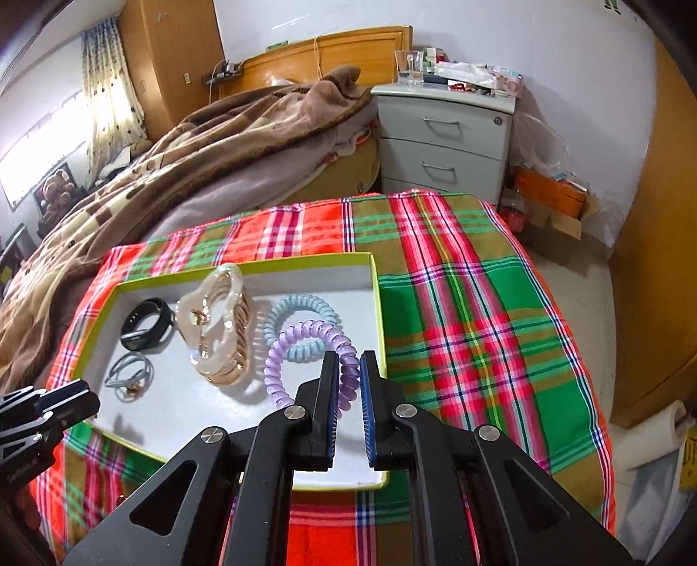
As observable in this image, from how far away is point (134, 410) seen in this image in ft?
0.500

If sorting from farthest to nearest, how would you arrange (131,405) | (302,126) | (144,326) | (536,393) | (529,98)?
(529,98) → (302,126) → (144,326) → (131,405) → (536,393)

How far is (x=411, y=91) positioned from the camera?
0.558m

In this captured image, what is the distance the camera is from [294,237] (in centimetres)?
26.1

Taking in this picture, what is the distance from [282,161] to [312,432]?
0.596 metres

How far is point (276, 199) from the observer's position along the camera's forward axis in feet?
1.924

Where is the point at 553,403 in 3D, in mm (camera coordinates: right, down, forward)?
(136, 73, 126)

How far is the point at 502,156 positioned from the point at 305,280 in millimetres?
668

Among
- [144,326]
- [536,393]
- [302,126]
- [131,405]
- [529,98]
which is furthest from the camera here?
[529,98]

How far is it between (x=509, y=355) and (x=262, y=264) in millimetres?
193

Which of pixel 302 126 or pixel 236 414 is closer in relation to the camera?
pixel 236 414

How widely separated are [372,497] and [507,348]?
129mm

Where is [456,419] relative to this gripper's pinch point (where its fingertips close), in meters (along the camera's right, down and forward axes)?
(0.064, 0.038, 0.007)

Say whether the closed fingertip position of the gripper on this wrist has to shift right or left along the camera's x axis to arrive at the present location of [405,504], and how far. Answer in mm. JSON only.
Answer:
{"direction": "right", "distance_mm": 31}

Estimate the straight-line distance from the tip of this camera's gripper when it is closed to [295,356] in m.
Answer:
0.057

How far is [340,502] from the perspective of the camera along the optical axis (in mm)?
114

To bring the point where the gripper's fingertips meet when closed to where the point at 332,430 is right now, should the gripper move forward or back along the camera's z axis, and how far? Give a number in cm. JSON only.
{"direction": "back", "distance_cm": 5.8}

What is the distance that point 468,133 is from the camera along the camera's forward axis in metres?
0.565

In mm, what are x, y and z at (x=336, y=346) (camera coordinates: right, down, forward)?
(-5, 26, 130)

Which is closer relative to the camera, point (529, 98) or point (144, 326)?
point (144, 326)

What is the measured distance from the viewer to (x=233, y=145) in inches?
20.35

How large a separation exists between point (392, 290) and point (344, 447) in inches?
4.82

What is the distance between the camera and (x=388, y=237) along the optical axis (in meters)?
0.248

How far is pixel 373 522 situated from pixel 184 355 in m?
0.182

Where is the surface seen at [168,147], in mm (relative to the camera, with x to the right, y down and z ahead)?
(-829, -673, 908)

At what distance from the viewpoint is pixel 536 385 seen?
137 millimetres
